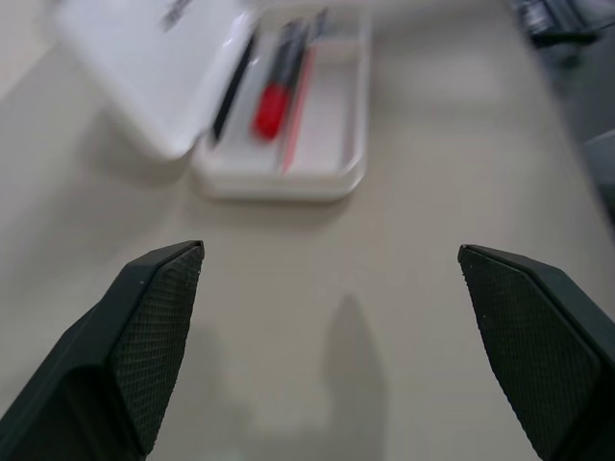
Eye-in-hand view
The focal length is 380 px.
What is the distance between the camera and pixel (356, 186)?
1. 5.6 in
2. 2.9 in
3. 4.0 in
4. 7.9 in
4. 7.9 in

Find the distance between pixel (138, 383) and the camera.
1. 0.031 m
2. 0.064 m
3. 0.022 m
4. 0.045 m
2. 0.064 m

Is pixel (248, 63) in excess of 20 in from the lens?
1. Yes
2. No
2. No

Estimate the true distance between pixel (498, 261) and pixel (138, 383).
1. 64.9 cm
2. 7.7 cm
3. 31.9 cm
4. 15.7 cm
2. 7.7 cm

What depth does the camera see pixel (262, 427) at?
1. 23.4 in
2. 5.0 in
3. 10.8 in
2. 5.0 in

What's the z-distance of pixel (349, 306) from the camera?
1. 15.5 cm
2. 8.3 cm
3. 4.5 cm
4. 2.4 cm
1. 15.5 cm

